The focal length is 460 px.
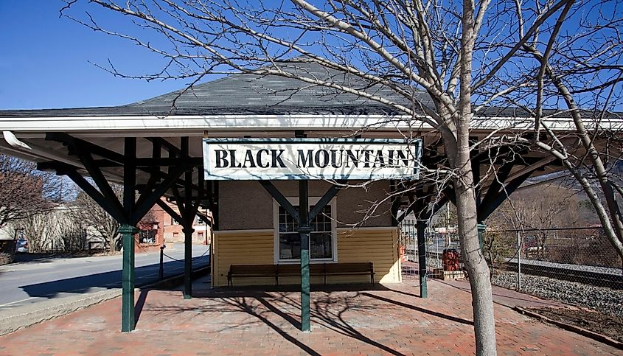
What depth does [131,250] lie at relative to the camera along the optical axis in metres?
7.66

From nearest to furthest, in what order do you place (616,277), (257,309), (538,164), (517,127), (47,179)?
(538,164)
(517,127)
(257,309)
(616,277)
(47,179)

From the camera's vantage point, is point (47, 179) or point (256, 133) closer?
point (256, 133)

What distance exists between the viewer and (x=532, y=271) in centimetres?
1652

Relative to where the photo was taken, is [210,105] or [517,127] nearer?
[517,127]

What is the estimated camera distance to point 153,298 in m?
10.6

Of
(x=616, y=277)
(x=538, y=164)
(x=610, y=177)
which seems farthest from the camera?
(x=616, y=277)

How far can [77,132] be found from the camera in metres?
7.07

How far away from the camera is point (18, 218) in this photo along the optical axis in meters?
29.8

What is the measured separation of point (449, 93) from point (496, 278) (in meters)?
12.4

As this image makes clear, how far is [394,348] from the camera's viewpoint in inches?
255

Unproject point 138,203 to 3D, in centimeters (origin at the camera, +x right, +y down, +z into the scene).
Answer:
(-293, 42, 785)

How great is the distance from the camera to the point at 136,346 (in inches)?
264

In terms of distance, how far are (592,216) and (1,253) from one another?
3321 centimetres

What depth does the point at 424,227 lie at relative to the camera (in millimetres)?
10703

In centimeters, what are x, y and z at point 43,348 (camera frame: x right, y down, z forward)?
(-382, 244, 661)

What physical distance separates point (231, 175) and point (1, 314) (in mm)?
4902

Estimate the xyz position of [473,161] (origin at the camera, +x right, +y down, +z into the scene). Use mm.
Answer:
(2796, -292, 7996)

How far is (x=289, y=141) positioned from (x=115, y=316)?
16.2 feet

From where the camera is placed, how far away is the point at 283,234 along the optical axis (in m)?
13.3

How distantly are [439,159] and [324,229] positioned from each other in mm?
5377

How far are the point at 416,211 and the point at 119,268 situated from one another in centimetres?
1660

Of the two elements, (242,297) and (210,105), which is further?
(242,297)
